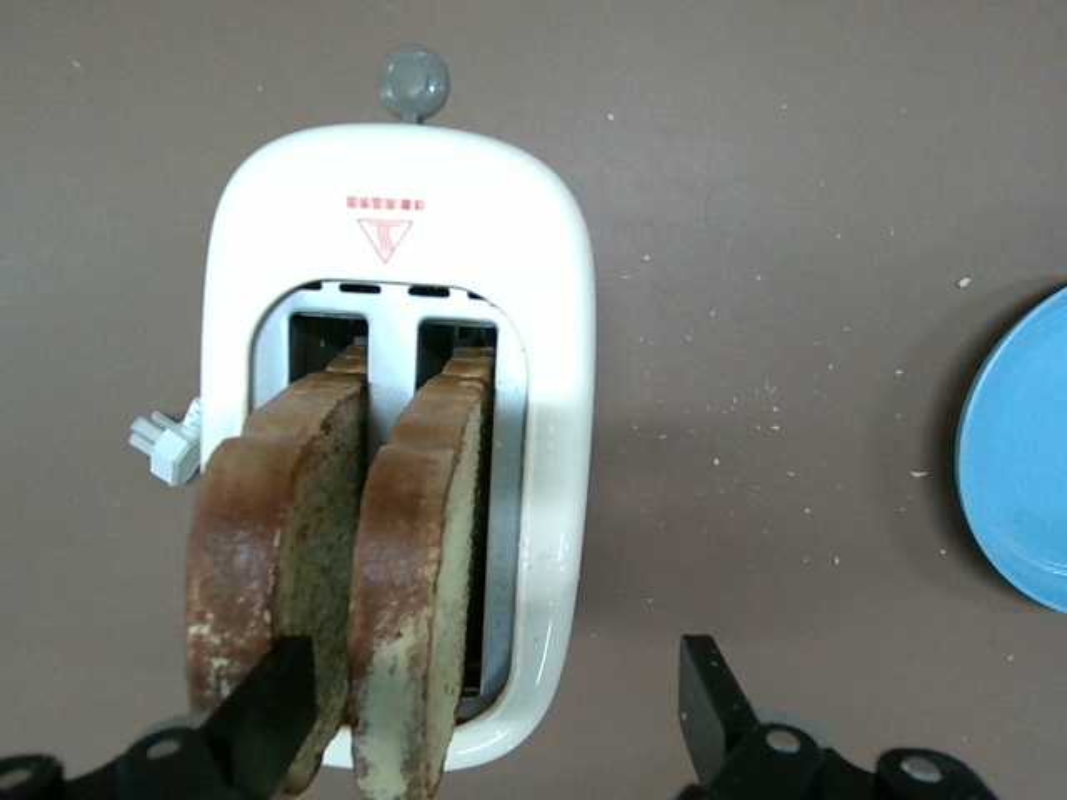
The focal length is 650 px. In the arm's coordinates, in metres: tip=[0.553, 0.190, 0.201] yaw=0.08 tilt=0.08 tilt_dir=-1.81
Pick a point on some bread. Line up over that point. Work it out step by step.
Bread: at (424, 504)
Where the gripper would land: (511, 570)
Error right in the picture: about -0.014 m
Error up in the picture: about 0.044 m
Picture right, in the arm's axes = (cos(yaw), sin(yaw)) = (cos(0.08), sin(0.08)) = (0.997, 0.080)
Picture up, in the arm's axes = (-sin(yaw), cos(yaw)) = (-0.080, 0.997)
Move = error right * picture right + error up * picture up = -0.014 * (0.997, 0.080) + 0.044 * (-0.080, 0.997) = (-0.017, 0.043) m
Target = tip + move = (0.553, 0.190) + (-0.017, 0.043) = (0.536, 0.233) m
Length of the move = sqrt((-0.017)^2 + 0.043^2) = 0.046 m
Lined up before the move (within 0.02 m)? 0.046 >= 0.02, so no
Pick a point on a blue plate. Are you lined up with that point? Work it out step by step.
Blue plate: at (1012, 425)
Where the gripper would land: (511, 570)
Error right in the picture: about 0.272 m
Error up in the picture: about 0.013 m
Picture right, in the arm's axes = (cos(yaw), sin(yaw)) = (cos(0.08), sin(0.08)) = (0.997, 0.080)
Picture up, in the arm's axes = (-sin(yaw), cos(yaw)) = (-0.080, 0.997)
Move = error right * picture right + error up * picture up = 0.272 * (0.997, 0.080) + 0.013 * (-0.080, 0.997) = (0.270, 0.035) m
Target = tip + move = (0.553, 0.190) + (0.270, 0.035) = (0.823, 0.225) m
Length of the move = sqrt(0.270^2 + 0.035^2) = 0.272 m
Lined up (within 0.02 m)? 0.272 >= 0.02, so no
